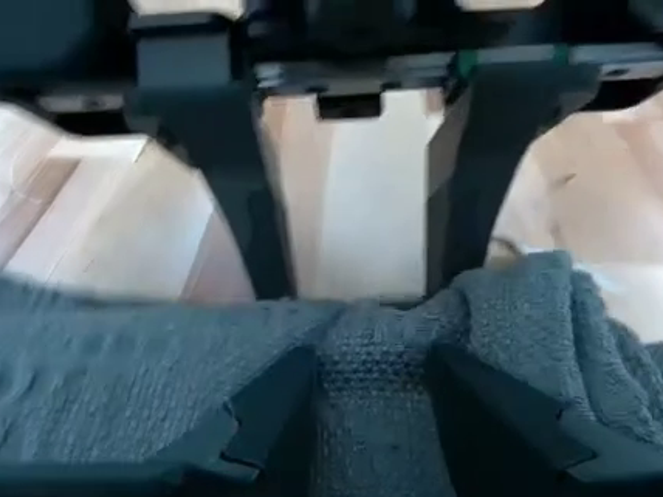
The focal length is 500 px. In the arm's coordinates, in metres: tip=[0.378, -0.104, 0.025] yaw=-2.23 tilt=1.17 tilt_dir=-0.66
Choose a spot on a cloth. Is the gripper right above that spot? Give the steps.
Cloth: at (5, 370)
Spot straight below the gripper: (380, 370)
Offset right in the picture: about -0.088 m
Offset up in the picture: about 0.005 m
Picture right, in the arm's axes = (cos(yaw), sin(yaw)) = (cos(-2.23), sin(-2.23)) = (-0.612, -0.790)
Picture up, in the arm's axes = (-sin(yaw), cos(yaw)) = (0.790, -0.612)
Move = offset right * picture right + offset up * picture up = -0.088 * (-0.612, -0.790) + 0.005 * (0.790, -0.612) = (0.058, 0.066) m
Target = tip + move = (0.378, -0.104) + (0.058, 0.066) = (0.436, -0.038) m
Distance to move = sqrt(0.058^2 + 0.066^2) = 0.088 m
Lined up (within 0.02 m)? 0.088 >= 0.02, so no
